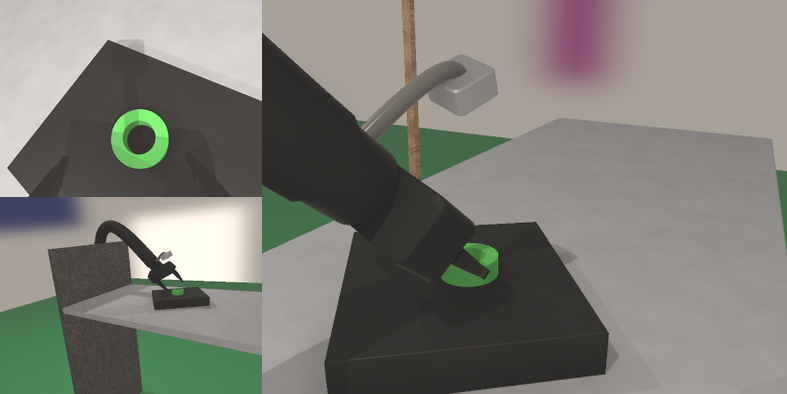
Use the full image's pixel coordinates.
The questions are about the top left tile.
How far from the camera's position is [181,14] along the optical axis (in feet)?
0.91

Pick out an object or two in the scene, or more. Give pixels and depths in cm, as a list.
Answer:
- box (161, 91): 18.5 cm

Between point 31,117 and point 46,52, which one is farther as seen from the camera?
point 46,52

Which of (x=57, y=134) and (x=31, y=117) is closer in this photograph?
(x=57, y=134)

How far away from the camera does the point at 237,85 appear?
208 millimetres

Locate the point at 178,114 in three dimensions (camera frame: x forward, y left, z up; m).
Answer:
(0.170, -0.051, -0.017)

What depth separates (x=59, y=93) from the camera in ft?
0.88

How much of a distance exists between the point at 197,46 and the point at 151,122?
6.32 inches

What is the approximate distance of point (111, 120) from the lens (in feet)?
0.60

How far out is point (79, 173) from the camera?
169 mm

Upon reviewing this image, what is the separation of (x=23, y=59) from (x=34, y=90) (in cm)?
9.2

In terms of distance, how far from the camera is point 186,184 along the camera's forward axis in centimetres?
14.4

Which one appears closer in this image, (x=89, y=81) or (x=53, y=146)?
(x=53, y=146)

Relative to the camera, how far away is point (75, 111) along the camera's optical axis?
20.0cm

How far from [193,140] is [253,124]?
5.7 centimetres

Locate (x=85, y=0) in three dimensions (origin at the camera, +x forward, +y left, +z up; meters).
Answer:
(0.353, 0.102, 0.219)

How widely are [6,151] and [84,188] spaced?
170 mm

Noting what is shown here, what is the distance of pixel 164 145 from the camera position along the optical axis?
0.470ft
